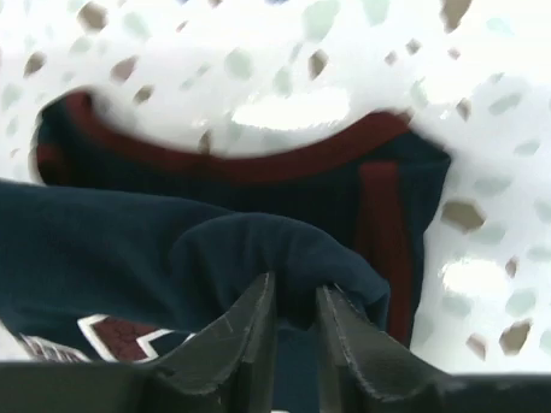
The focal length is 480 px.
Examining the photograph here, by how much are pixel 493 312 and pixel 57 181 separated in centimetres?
28.2

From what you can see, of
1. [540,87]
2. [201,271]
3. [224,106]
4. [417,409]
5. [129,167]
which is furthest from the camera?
[129,167]

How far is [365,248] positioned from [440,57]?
0.102m

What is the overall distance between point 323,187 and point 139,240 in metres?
0.109

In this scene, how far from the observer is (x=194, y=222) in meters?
0.183

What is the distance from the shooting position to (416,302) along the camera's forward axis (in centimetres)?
25.3

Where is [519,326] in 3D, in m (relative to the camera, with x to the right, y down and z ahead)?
(0.126, 0.062, 0.236)

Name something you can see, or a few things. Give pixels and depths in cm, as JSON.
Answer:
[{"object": "table", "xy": [529, 76], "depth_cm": 21.2}]

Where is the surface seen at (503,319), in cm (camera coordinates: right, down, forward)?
(11.9, 5.9, 23.9)

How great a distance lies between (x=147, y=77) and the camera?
0.298m

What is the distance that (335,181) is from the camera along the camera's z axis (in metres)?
0.255

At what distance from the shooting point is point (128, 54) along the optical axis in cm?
30.1

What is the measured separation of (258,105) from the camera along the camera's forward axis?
0.890 feet

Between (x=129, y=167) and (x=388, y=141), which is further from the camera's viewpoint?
(x=129, y=167)

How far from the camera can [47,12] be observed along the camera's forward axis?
32.0cm

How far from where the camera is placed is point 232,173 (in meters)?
0.282

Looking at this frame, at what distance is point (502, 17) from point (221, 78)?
14.9 cm

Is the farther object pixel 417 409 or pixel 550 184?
pixel 550 184
